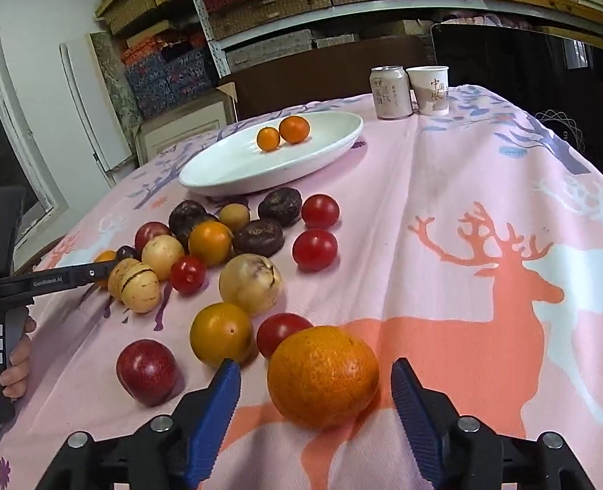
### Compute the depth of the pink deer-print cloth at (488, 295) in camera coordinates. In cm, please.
It's about 15.2 cm away.

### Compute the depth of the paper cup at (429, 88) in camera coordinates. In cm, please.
It's about 42.0 cm away.

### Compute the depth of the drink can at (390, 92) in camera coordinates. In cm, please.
It's about 44.1 cm away.

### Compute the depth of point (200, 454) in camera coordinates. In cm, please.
It's about 6.3 cm away.

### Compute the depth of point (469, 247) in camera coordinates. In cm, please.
It's about 18.5 cm away.

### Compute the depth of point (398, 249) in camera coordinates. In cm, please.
It's about 20.1 cm away.

